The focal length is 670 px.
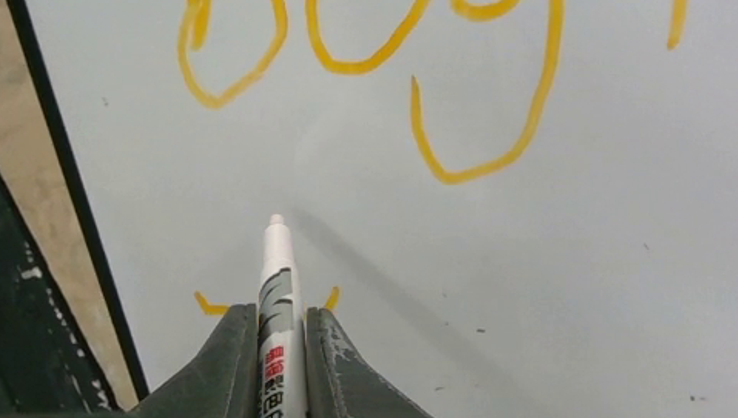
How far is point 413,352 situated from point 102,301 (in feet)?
0.556

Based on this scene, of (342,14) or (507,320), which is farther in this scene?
(507,320)

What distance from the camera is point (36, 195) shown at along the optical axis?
1.135 feet

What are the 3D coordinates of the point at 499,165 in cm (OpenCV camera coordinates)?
(3.8, -1.3, 20.5)

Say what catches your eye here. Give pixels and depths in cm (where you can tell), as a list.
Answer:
- short stroke (208, 306)
- white marker pen (276, 278): 15.0 cm

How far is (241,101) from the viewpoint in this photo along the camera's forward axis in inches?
7.81

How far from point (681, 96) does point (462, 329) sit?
99mm

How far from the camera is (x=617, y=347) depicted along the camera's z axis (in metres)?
0.234

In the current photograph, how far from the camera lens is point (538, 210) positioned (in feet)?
0.693

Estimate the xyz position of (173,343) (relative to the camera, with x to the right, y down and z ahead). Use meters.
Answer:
(-0.074, 0.051, 0.246)

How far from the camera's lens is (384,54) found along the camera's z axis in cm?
19.0

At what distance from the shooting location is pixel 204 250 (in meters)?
0.225

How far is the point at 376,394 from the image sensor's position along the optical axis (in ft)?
0.303

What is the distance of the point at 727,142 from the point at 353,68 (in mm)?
107

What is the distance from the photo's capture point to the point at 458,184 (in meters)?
0.208

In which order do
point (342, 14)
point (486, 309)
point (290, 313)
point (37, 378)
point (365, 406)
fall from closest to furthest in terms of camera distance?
point (365, 406) → point (290, 313) → point (342, 14) → point (486, 309) → point (37, 378)

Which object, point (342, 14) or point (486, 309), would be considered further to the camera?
point (486, 309)

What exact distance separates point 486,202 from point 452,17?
5.8cm
